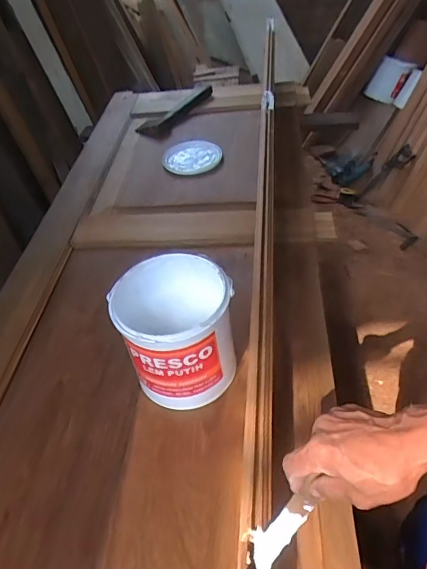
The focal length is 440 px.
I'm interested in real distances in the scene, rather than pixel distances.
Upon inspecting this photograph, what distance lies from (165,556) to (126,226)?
72.2 cm

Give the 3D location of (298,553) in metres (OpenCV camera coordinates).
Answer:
(0.106, 0.337, 0.553)

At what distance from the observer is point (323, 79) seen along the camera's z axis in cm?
248.7

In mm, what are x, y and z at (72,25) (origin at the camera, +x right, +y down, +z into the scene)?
(-485, -894, 1524)

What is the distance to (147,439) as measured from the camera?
701 millimetres

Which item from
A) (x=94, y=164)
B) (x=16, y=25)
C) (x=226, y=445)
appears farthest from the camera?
(x=16, y=25)

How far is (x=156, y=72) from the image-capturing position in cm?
187.2

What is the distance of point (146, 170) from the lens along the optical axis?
1210 millimetres

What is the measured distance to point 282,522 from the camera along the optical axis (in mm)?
463

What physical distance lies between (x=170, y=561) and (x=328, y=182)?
193.3cm

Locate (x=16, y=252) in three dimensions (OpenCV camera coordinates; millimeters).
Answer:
(-545, -88, 1220)

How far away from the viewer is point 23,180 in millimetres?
1362

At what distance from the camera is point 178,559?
0.572m

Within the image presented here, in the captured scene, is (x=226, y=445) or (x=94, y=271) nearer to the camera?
(x=226, y=445)

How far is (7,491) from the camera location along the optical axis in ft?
2.182

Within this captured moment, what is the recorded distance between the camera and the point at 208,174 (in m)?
1.210

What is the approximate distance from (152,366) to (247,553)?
27.4cm

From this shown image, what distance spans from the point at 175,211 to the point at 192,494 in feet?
2.191

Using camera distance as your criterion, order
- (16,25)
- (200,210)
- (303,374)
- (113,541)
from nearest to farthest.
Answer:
(113,541), (303,374), (200,210), (16,25)

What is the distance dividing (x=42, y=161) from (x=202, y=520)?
126.1 centimetres

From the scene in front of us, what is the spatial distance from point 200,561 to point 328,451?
0.288m

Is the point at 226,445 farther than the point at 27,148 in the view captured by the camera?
No
